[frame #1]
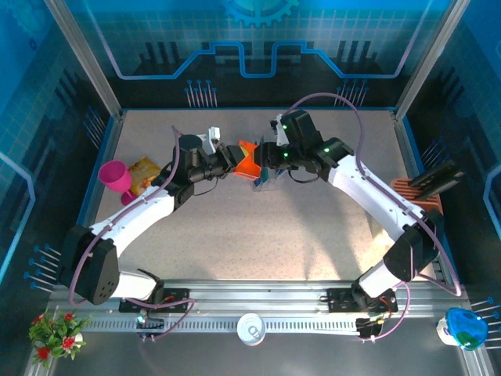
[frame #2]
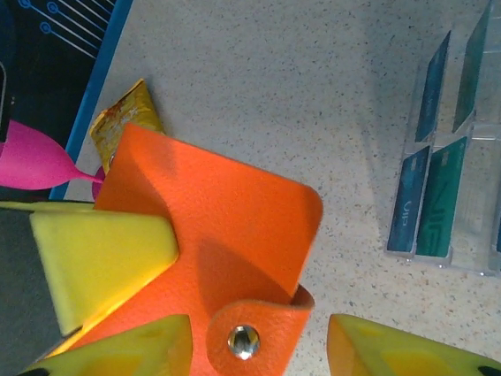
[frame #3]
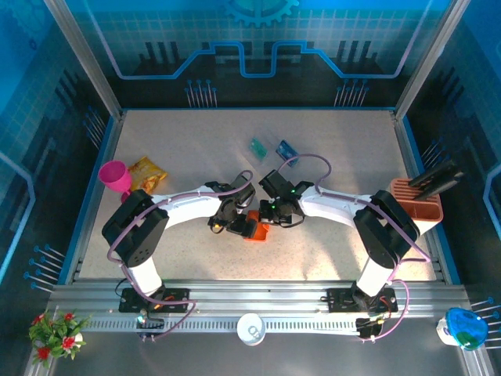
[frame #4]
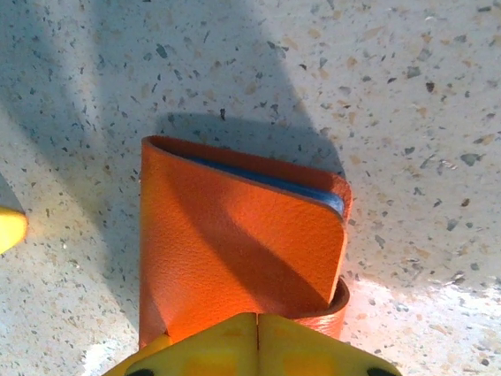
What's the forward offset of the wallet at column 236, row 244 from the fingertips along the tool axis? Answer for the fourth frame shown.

2.0 cm

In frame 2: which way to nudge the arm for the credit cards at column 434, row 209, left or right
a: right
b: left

a

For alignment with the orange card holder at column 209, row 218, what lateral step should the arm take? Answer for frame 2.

1.6 cm left

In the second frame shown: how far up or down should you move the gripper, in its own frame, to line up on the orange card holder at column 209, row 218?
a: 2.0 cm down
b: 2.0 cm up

b

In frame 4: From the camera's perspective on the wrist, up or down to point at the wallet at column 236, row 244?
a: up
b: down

a

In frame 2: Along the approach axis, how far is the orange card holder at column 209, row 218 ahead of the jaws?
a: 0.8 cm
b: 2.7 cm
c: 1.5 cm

b

